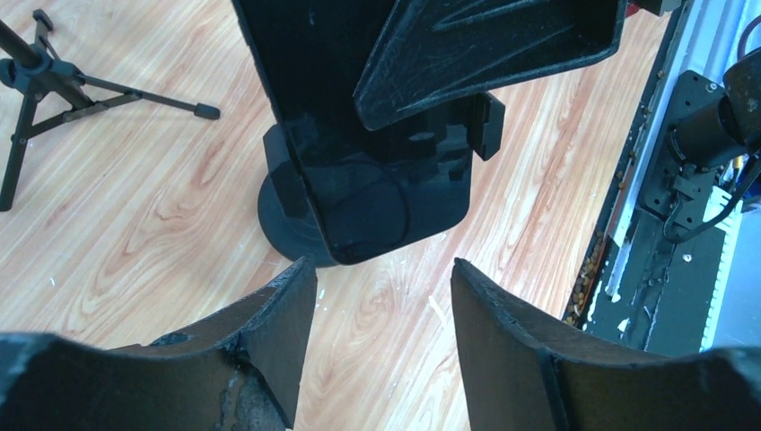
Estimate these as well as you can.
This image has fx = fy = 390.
claw tip to the tripod at <35, 74> distance - 0.312 metres
